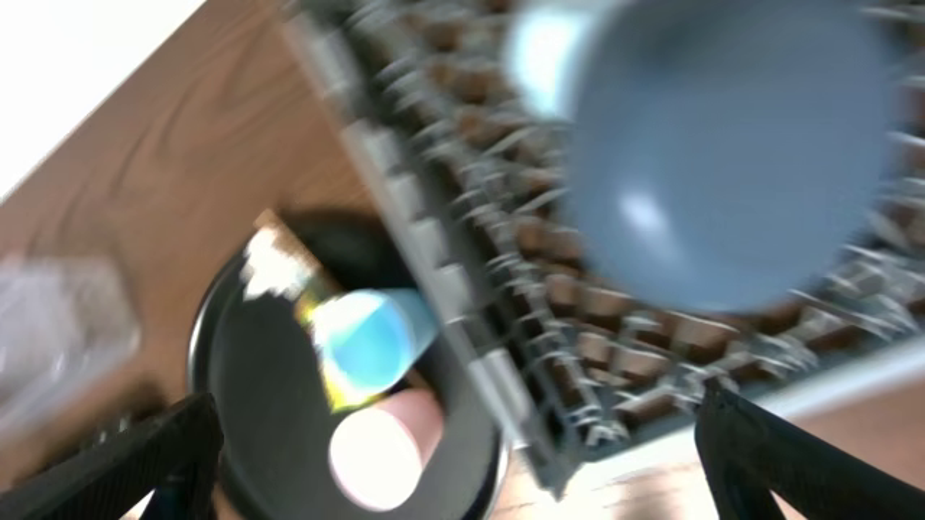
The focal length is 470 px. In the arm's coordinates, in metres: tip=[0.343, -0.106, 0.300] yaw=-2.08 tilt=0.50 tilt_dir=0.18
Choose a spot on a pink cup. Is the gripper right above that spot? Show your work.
Pink cup: pixel (386, 435)
Going straight down, the gripper lands at: (582, 282)
Offset right in the image: about -0.138 m
Offset up in the image: about -0.116 m
Image right, in the arm's axes = (cos(yaw), sin(yaw)) = (cos(-2.08), sin(-2.08)) = (-0.487, -0.873)
Image up, in the arm's axes = (-sin(yaw), cos(yaw)) = (0.873, -0.487)
Move = offset right * image right + offset up * image up = -0.138 * (-0.487, -0.873) + (-0.116) * (0.873, -0.487) = (-0.034, 0.177) m
Goal = tip + move = (0.343, -0.106) + (-0.034, 0.177) = (0.309, 0.071) m
Length of the move = sqrt((-0.034)^2 + 0.177^2) = 0.180 m
Lined up (within 0.02 m)? 0.180 >= 0.02, so no
